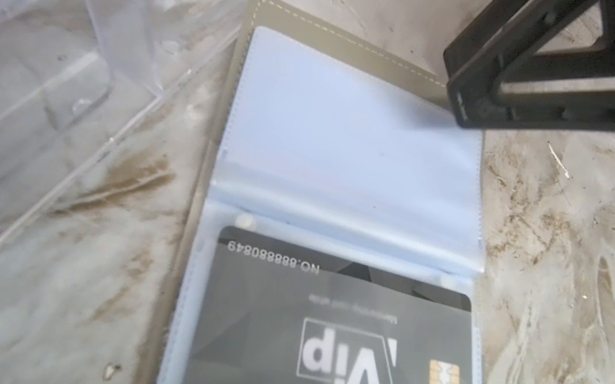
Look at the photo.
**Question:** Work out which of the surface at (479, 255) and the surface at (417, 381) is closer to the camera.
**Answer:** The surface at (417, 381)

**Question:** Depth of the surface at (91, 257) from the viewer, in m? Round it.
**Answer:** 0.10 m

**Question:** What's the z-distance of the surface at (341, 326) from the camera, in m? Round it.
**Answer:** 0.10 m

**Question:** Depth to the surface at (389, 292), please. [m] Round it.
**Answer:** 0.11 m

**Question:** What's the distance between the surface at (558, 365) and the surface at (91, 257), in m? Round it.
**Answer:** 0.16 m

